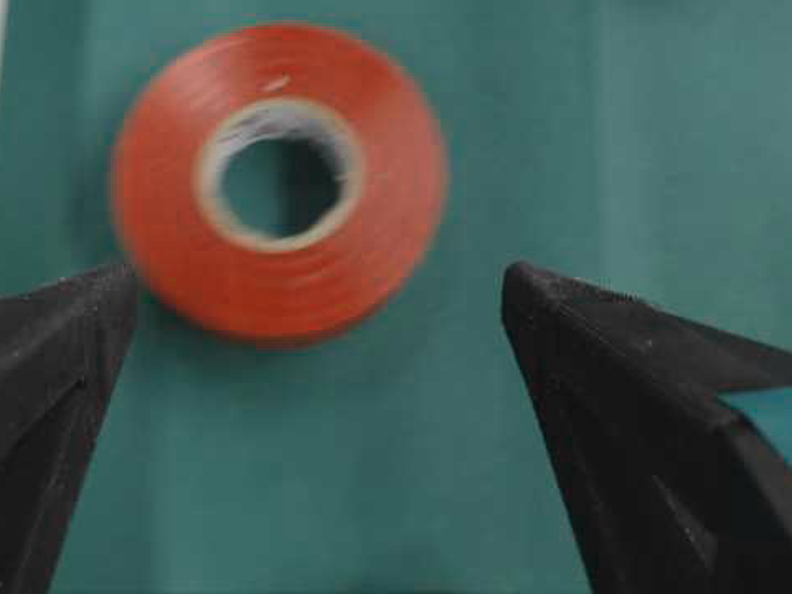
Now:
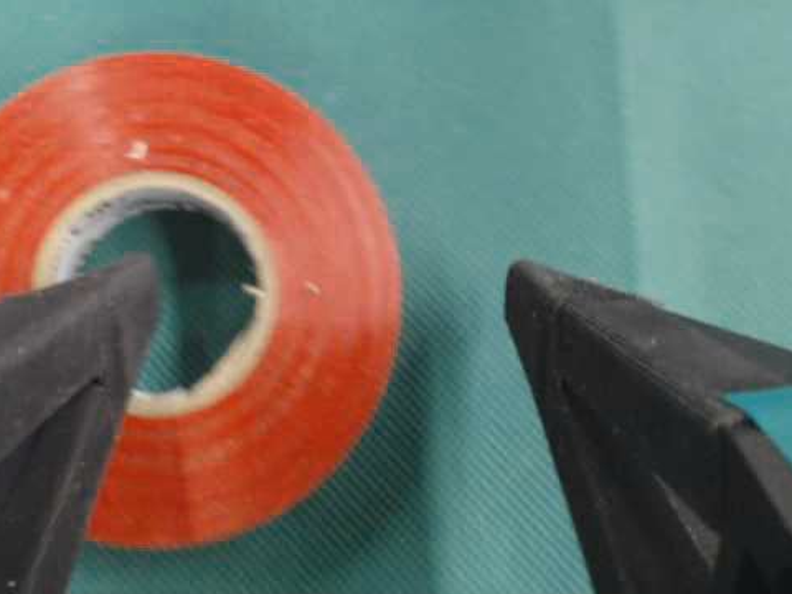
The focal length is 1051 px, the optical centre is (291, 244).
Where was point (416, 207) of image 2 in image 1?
[454, 148]
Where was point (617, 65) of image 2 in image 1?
[600, 66]
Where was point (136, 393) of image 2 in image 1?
[257, 239]
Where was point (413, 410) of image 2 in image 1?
[443, 285]
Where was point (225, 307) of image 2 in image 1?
[315, 204]
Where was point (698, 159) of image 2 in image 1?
[654, 134]
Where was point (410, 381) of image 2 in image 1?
[442, 266]
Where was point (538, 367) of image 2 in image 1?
on the gripper
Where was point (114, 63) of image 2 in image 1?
[259, 23]
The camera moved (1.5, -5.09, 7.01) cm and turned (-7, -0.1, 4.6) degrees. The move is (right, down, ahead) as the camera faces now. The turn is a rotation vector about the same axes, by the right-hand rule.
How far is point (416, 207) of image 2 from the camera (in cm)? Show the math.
Same point in image 1: (454, 148)
Lens distortion: small
Without the rotation = (454, 148) rotated by (7, 0.1, -4.6) degrees = (445, 3)
Shift in y = 3 - 207 = -204 px
Pixels from centre = 3 - 244 = -241 px
Depth = (focal length × move down - pixels from centre × move ahead) / shift = (1051 × (-5.09) - (-241) × 7.01) / (-204) = (-5349.59 - (-1689.41)) / (-204) = -3660.18 / (-204) = 17.9 cm
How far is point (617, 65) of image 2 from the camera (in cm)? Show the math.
Same point in image 1: (600, 66)
Lens distortion: small
Without the rotation = (600, 66) rotated by (7, 0.1, -4.6) degrees = (590, -95)
Shift in y = -95 - 65 = -160 px
Pixels from centre = -95 - 244 = -339 px
Depth = (focal length × move down - pixels from centre × move ahead) / shift = (1051 × (-5.09) - (-339) × 7.01) / (-160) = (-5349.59 - (-2376.39)) / (-160) = -2973.2 / (-160) = 18.6 cm
